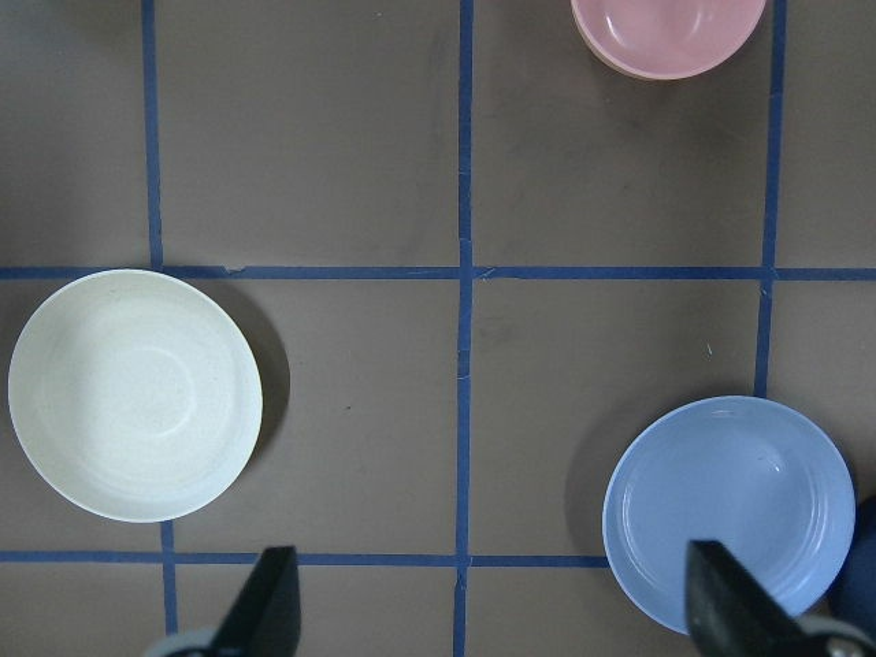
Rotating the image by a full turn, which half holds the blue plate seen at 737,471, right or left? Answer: right
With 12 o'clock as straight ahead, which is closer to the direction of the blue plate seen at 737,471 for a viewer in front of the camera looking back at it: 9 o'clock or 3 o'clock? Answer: 9 o'clock
